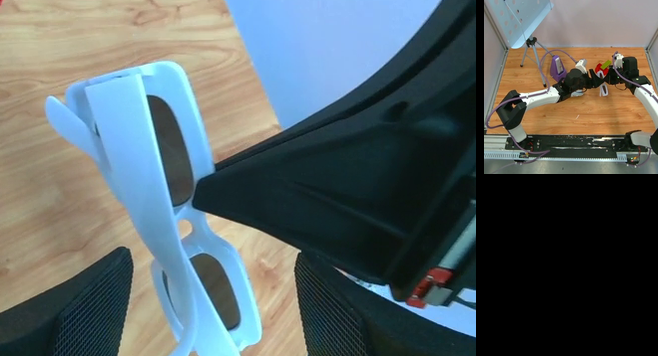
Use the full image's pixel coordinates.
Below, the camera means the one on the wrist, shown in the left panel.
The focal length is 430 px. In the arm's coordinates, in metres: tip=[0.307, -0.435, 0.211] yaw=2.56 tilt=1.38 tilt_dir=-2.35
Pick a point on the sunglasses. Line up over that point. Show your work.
Sunglasses: at (167, 201)
Going straight down, the gripper lands at: (179, 266)
Offset right in the picture ≈ -0.018 m
Offset up in the picture ≈ 0.016 m
Picture right, in the arm's axes = (cos(yaw), sin(yaw)) = (cos(2.56), sin(2.56)) = (-0.836, 0.549)
Picture up, in the arm's axes = (-sin(yaw), cos(yaw)) = (-0.549, -0.836)
Move = offset right × picture right + offset up × picture up = -0.018 × (-0.836, 0.549) + 0.016 × (-0.549, -0.836) = (0.006, -0.023) m
Target = tip + move = (0.307, -0.435) + (0.006, -0.023) = (0.313, -0.458) m
Distance to move = √(0.006² + (-0.023)²) = 0.024 m
Already lined up (within 0.02 m)? 0.024 ≥ 0.02, so no
